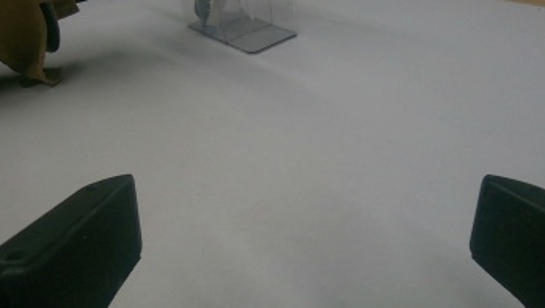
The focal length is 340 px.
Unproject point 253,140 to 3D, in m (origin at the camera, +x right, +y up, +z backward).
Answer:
(-0.012, 0.008, -0.213)

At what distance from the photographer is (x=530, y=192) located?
0.247ft

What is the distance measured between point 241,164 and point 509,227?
0.14m

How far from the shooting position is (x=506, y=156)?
18.1cm

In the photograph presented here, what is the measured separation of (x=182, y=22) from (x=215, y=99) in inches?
7.42

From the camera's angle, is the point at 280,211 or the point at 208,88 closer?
the point at 280,211

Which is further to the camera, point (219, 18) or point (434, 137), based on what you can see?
point (219, 18)

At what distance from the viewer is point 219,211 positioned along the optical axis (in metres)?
0.17

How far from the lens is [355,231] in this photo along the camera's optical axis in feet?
0.50

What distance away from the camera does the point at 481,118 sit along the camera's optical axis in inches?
8.20

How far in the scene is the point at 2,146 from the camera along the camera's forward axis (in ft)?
0.77

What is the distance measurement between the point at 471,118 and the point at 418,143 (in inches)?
1.71

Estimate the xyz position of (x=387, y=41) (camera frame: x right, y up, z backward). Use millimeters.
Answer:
(102, 100, -308)

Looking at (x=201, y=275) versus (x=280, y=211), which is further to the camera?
(x=280, y=211)

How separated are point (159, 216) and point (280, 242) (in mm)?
65

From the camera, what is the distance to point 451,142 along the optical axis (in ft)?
0.64

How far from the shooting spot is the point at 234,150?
0.681ft

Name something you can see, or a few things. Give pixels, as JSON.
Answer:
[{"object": "clear holder", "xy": [245, 11]}]
